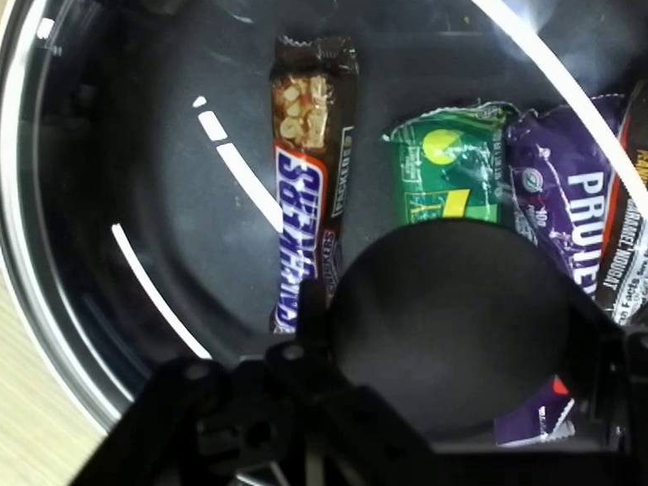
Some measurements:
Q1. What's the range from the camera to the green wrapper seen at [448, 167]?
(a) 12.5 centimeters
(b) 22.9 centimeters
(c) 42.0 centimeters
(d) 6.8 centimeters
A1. b

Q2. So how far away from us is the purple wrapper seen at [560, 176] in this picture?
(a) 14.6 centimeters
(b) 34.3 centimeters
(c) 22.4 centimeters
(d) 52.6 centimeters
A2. c

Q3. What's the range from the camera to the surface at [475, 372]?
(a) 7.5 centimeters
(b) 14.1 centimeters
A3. b

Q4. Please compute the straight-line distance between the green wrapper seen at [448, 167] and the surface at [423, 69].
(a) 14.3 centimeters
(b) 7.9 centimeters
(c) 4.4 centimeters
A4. c

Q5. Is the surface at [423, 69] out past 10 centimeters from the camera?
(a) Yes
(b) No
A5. a

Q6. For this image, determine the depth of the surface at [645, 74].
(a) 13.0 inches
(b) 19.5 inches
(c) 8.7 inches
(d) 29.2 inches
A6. c

